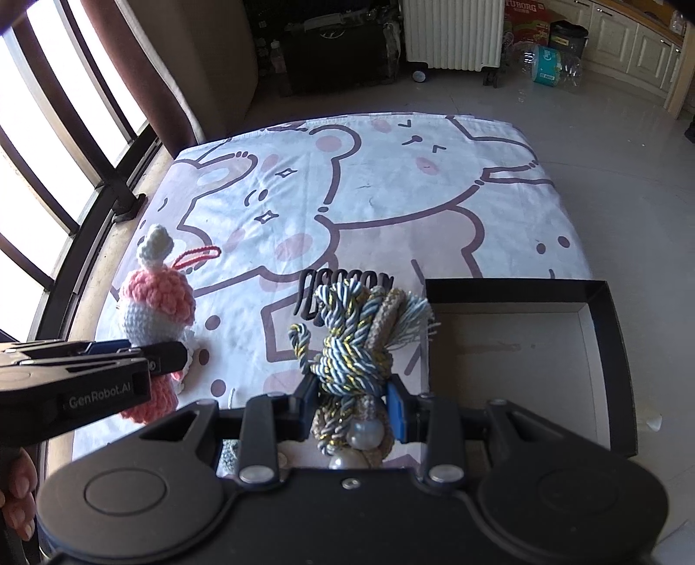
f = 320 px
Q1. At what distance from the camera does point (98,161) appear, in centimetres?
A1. ~48.6 centimetres

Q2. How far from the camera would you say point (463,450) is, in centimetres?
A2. ~6.4 centimetres

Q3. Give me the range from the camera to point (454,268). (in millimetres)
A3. ~364 millimetres

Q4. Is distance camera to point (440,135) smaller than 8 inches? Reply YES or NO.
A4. NO

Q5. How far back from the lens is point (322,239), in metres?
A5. ~0.408 metres

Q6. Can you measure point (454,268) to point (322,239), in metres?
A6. ~0.169 metres

